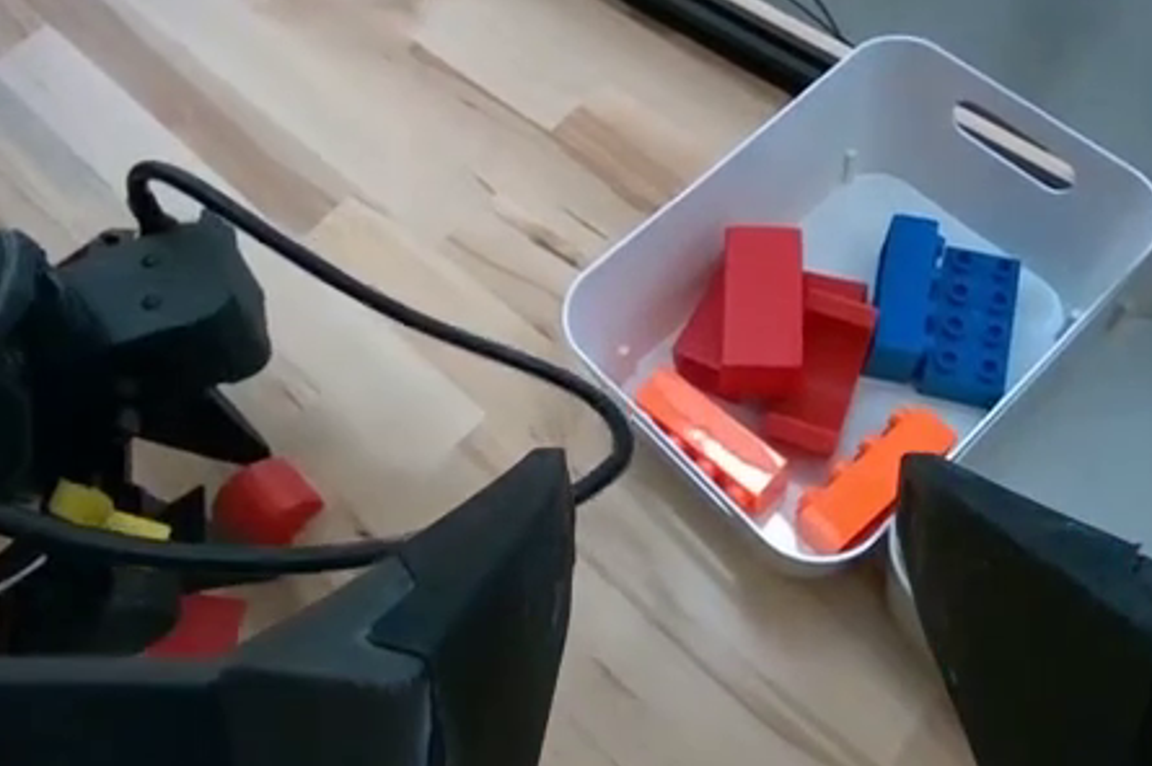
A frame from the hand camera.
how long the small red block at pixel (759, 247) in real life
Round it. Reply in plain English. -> Somewhere around 0.07 m.
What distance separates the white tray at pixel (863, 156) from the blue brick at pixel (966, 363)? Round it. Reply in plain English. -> About 0.12 m.
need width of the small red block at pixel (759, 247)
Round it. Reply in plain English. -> 0.03 m, roughly.
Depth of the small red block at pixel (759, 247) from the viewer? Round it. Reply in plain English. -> The camera is 0.33 m from the small red block at pixel (759, 247).
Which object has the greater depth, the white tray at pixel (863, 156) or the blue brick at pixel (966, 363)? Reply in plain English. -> That would be the white tray.
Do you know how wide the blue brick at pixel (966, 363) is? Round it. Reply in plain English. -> Maybe 0.03 m.
